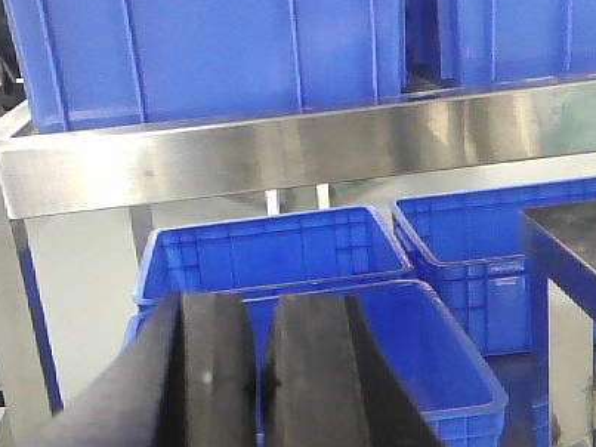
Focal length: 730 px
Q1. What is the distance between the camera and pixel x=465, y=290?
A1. About 118.5 centimetres.

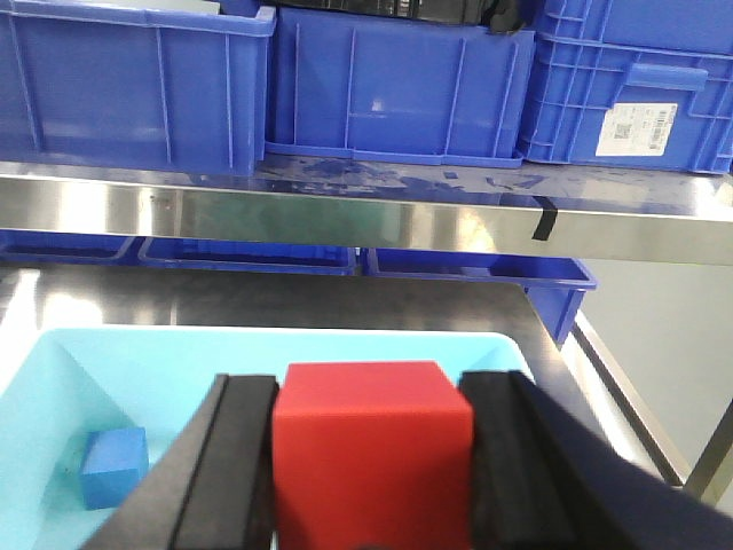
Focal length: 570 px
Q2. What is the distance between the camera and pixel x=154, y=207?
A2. About 58.0 centimetres.

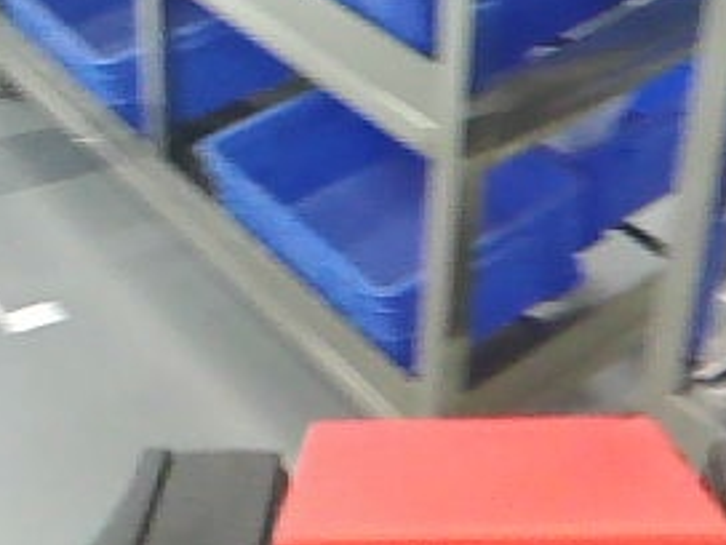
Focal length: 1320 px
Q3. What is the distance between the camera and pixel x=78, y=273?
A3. About 198.3 centimetres.

